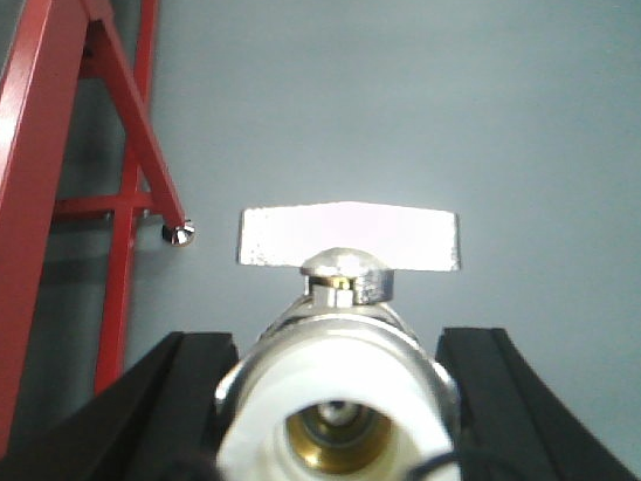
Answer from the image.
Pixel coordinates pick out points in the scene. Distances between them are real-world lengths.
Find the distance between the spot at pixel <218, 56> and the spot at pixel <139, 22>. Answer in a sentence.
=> distance from the spot at pixel <218, 56> to the spot at pixel <139, 22> is roughly 0.27 meters
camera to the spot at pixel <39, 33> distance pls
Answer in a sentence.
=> The distance between the lens and the spot at pixel <39, 33> is 0.65 meters.
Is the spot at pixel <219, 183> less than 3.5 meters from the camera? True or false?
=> True.
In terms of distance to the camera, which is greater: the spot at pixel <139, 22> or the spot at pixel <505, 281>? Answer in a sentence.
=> Comparing the spot at pixel <139, 22> with the spot at pixel <505, 281>, the object at greater depth is the spot at pixel <139, 22>.
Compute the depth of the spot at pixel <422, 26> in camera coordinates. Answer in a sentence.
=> The spot at pixel <422, 26> sits 1.75 meters from the camera.
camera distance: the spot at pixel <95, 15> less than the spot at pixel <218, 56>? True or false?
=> True.
